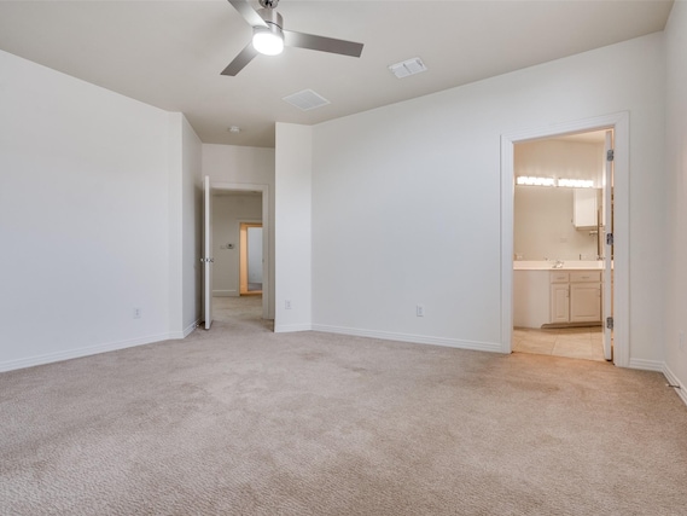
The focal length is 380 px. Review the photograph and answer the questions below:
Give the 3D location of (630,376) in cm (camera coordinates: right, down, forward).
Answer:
(213, 88, 271)

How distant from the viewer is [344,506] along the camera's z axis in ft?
4.37

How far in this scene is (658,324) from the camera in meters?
2.82

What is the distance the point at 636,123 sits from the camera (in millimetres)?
2884

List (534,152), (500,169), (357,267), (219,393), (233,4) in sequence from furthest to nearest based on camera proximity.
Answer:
(534,152)
(357,267)
(500,169)
(219,393)
(233,4)

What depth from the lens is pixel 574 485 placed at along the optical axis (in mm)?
1418

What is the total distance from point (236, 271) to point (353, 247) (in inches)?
237

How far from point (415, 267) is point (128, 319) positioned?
3.10m

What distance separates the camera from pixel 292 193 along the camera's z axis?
4.78 meters

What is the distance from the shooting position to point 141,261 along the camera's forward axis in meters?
4.20

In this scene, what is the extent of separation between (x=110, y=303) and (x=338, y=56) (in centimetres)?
326

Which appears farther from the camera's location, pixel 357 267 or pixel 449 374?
pixel 357 267

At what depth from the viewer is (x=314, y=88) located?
12.6 ft

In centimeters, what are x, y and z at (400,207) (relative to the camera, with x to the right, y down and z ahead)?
(63, -56, 414)

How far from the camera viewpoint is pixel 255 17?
2.26 metres

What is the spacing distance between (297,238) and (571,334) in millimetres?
3549

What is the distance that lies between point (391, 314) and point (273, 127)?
2872 mm

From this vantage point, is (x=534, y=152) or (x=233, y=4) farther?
(x=534, y=152)

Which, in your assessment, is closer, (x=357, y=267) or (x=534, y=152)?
(x=357, y=267)

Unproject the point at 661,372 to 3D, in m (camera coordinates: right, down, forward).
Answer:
(2.42, 0.87, 2.78)

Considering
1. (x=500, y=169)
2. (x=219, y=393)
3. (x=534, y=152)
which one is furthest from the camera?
(x=534, y=152)

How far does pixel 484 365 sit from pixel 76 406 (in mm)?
2895

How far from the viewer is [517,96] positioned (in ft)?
11.3
